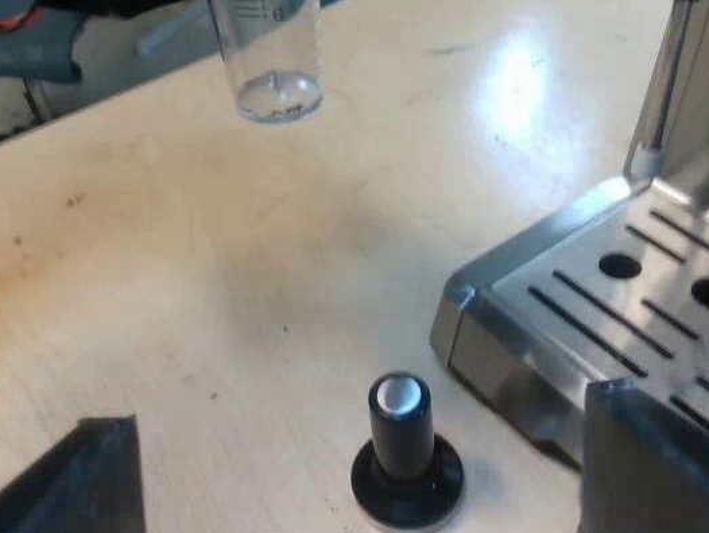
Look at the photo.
[request] Which of the espresso machine @ column 700, row 219 and the desk @ column 174, row 286 is at the greater distance from the camera?
[reply] The desk is the farther one.
[request] Of the steam wand @ column 659, row 70 and the spot at pixel column 388, row 312, which has the smaller depth?
[reply] Looks like the steam wand @ column 659, row 70.
[request] How far is the tamper @ column 403, row 455 to the steam wand @ column 659, row 70?
[reply] Around 0.196 m, point to point.
[request] how far between the desk @ column 174, row 286 and the espresso machine @ column 700, row 219
[reply] I'd say 0.284 m.
[request] What depth does the camera see the tamper @ column 403, row 455 at?
[reply] Roughly 0.333 m from the viewpoint.
[request] The spot at pixel column 105, row 119 is how far from the camera?
[reply] I'd estimate 0.614 m.
[request] What's the depth to the spot at pixel column 140, row 41?
[reply] Looks like 2.167 m.
